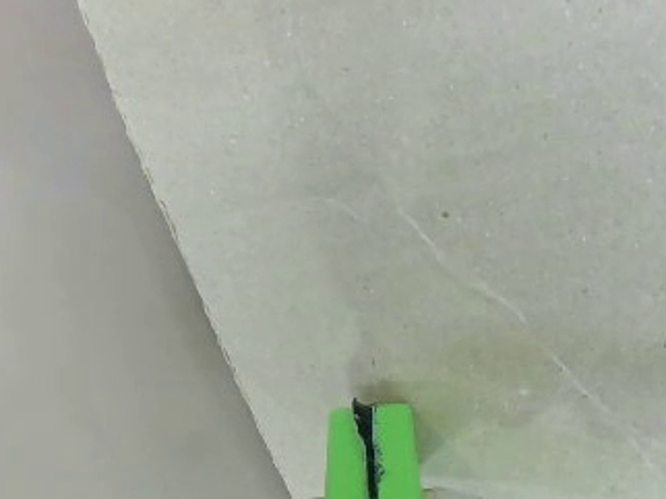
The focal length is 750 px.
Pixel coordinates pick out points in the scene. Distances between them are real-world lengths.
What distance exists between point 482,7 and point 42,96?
0.445ft

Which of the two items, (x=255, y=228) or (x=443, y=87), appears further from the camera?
(x=255, y=228)

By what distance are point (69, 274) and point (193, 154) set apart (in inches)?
3.43

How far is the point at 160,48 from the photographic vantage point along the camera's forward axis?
14.1cm

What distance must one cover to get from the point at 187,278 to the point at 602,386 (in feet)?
0.413

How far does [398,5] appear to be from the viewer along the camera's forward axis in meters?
0.116

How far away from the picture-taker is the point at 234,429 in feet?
0.758

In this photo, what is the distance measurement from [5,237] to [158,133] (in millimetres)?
90

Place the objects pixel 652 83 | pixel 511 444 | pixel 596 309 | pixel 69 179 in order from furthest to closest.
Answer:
pixel 69 179 → pixel 511 444 → pixel 596 309 → pixel 652 83

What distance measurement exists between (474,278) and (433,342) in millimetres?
17

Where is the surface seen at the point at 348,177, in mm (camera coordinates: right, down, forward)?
(3, -13, 134)

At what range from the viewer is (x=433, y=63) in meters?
0.117

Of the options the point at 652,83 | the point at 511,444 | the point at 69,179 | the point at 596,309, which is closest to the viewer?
the point at 652,83

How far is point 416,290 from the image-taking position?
0.138 m

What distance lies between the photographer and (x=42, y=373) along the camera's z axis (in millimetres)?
228

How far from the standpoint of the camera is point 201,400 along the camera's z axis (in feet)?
0.748

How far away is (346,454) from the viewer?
13.5 cm

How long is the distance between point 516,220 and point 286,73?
0.156 ft

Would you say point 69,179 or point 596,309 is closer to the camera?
point 596,309

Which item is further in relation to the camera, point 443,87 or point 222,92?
point 222,92

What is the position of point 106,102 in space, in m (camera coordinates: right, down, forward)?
(-0.062, -0.040, 0.197)

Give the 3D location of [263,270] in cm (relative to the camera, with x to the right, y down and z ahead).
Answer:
(-1.4, 0.4, 15.3)

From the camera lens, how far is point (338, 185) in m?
0.136
